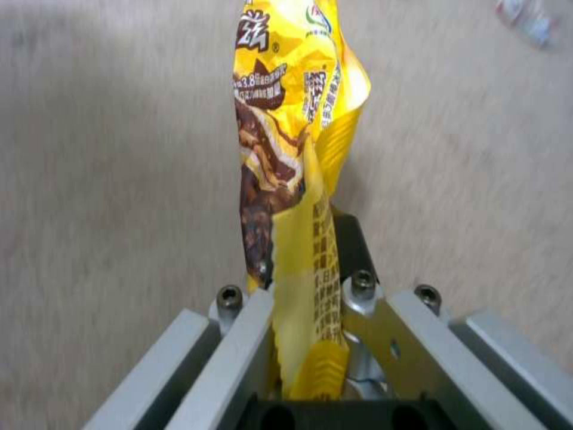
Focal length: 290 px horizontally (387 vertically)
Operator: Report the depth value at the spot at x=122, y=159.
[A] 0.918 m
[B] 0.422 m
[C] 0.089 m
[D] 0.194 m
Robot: [D] 0.194 m
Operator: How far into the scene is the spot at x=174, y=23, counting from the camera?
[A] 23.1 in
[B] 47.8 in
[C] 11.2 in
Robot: [C] 11.2 in
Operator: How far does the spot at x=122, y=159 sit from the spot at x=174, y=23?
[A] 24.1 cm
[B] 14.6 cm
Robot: [B] 14.6 cm
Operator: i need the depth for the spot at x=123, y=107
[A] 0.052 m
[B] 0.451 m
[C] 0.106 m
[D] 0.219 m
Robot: [D] 0.219 m
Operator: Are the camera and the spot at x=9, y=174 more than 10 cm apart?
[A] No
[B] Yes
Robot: [B] Yes
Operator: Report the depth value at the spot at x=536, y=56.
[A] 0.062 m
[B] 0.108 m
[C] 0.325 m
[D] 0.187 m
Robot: [C] 0.325 m
